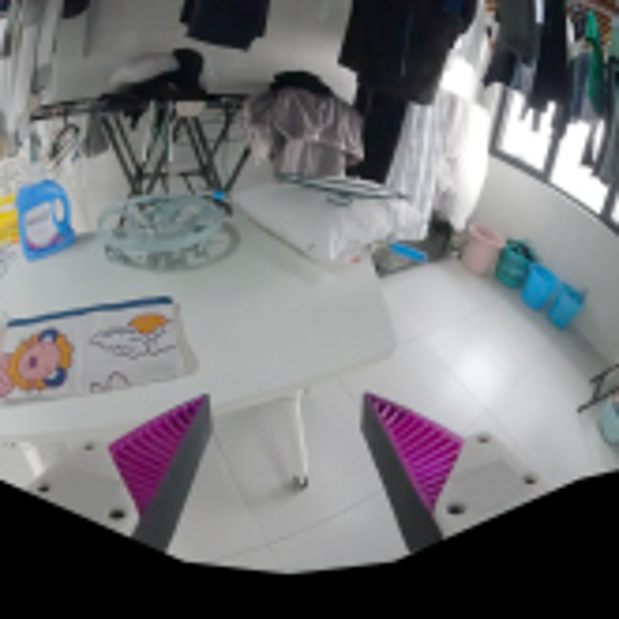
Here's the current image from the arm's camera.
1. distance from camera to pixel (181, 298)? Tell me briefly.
59.3 cm from the camera.
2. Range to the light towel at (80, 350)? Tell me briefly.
Approximately 42.4 cm.
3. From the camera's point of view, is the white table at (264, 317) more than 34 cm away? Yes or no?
yes
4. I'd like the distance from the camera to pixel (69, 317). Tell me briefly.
Roughly 47.2 cm from the viewpoint.
